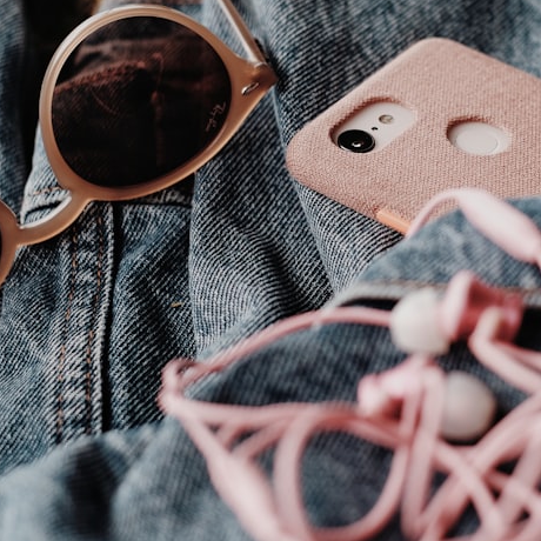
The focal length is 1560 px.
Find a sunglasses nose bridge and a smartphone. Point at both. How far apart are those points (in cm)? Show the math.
Sunglasses nose bridge: at (52, 221), depth ≈ 38.8 cm
Smartphone: at (466, 134), depth ≈ 38.6 cm
Offset across the image ≈ 10.5 cm
Depth offset = 38.8 - 38.6 = 0.2 cm
Distance = √(offset across the image² + depth offset²) = √(10.5² + 0.2²) = 10.5 cm
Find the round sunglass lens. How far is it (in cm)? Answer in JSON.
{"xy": [139, 101], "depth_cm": 39.3}
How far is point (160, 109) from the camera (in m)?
0.40
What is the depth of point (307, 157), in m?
0.38
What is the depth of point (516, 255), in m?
0.32
